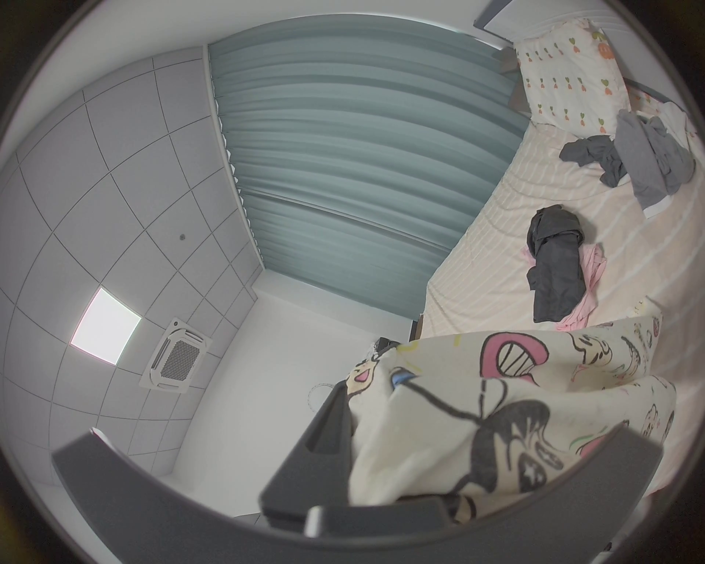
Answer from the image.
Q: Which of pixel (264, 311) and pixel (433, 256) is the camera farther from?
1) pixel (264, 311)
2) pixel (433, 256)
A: 1
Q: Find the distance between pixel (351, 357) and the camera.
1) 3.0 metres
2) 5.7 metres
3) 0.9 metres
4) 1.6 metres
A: 1
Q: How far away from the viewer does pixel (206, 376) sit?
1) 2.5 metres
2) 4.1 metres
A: 1
